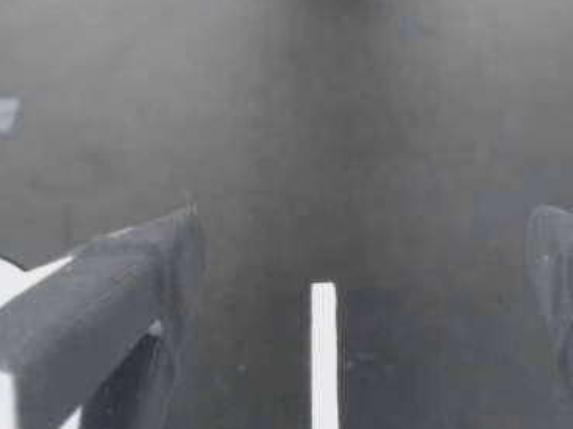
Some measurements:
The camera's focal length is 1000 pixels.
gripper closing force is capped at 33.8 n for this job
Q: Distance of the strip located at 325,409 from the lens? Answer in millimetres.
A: Approx. 398 mm
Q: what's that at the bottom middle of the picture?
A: it's a narrow, straight white strip.
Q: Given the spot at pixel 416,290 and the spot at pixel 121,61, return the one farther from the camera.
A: The spot at pixel 121,61
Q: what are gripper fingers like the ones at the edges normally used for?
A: grabbing and holding things
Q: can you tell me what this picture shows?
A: a plain, dark grey surface seen from above, with grey gripper fingers at the left and right edges and a few white bits in view.
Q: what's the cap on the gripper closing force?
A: 33.8 n
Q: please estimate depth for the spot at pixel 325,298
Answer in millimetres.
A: Approx. 425 mm
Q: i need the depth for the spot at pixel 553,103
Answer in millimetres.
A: Approx. 475 mm
